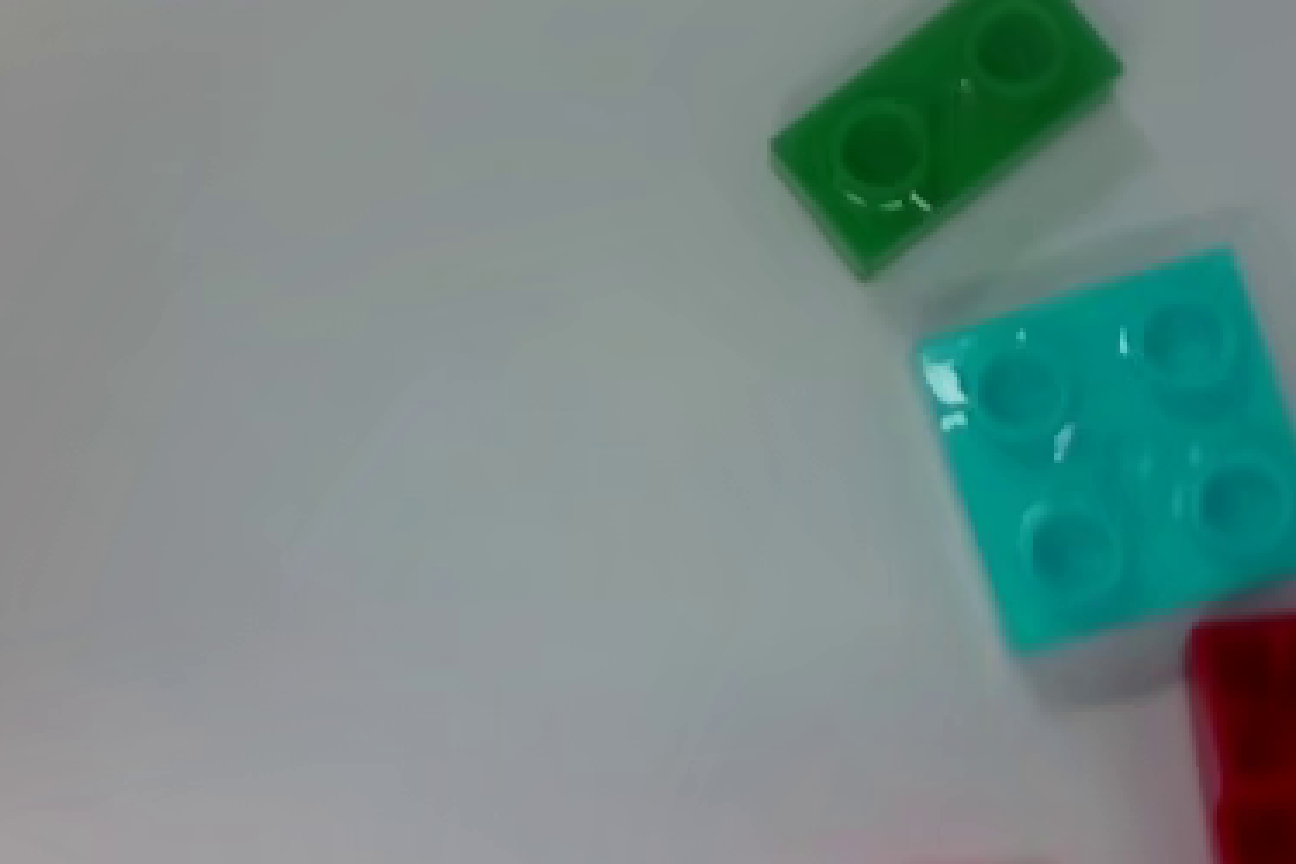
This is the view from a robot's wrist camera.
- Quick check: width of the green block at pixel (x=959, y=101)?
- 15mm
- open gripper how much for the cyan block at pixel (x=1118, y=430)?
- 31mm
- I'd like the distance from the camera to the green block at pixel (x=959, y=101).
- 201mm
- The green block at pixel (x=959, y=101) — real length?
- 31mm
